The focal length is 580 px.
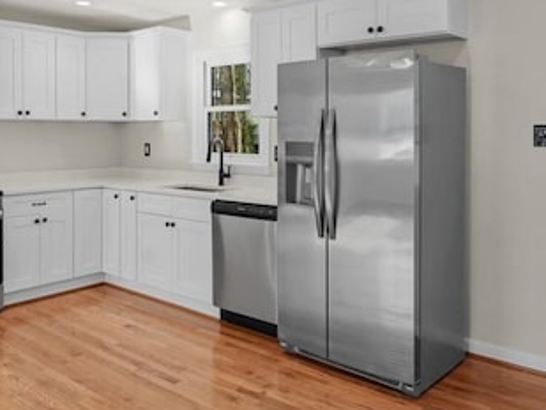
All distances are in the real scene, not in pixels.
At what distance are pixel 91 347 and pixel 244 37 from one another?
9.00 ft

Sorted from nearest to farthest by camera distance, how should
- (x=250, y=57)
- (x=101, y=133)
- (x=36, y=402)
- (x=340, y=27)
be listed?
1. (x=36, y=402)
2. (x=340, y=27)
3. (x=250, y=57)
4. (x=101, y=133)

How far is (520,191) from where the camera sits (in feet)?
11.4

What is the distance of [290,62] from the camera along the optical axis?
12.3ft

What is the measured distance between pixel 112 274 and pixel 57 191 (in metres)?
0.91

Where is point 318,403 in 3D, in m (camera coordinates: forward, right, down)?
(3.12, 0.23, 1.02)

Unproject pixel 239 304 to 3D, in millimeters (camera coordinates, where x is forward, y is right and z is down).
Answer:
(4161, -244, 695)

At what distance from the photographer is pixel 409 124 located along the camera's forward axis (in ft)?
10.0

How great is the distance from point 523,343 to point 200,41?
11.8ft

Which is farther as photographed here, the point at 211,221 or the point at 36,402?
the point at 211,221

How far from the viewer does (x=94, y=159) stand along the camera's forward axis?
5.87m

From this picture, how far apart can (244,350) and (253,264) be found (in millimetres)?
571

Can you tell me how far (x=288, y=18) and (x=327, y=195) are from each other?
1.45 meters

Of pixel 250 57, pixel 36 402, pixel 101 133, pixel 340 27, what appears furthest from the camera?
pixel 101 133

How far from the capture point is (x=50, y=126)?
17.8ft

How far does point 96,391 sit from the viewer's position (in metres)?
3.21

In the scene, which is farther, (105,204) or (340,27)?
(105,204)

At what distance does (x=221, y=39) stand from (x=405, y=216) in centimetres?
272

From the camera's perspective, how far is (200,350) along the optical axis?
12.5ft

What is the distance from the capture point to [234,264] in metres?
4.15

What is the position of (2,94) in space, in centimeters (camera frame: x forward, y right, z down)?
(468, -228, -93)

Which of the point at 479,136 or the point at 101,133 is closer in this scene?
the point at 479,136

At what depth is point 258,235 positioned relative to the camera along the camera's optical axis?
397cm
